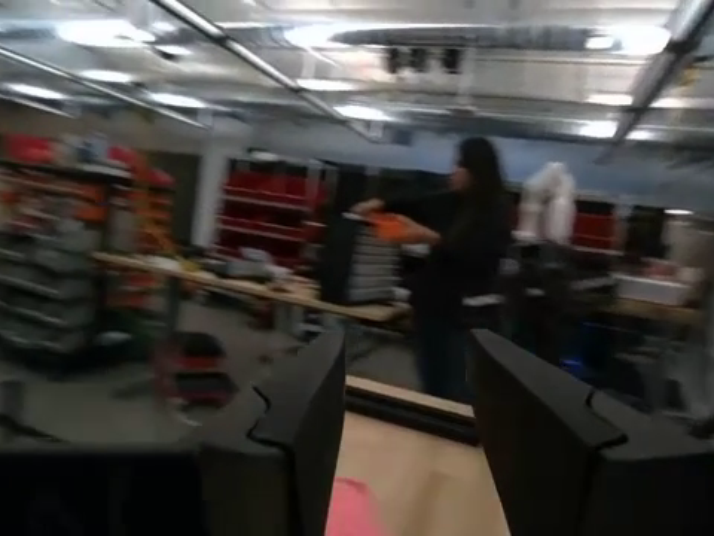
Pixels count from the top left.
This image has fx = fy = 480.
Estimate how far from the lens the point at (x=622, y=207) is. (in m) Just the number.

4.05

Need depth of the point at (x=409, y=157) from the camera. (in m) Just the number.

4.95

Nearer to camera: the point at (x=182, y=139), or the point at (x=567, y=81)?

point at (x=567, y=81)

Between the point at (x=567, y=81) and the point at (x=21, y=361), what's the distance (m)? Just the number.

4.49

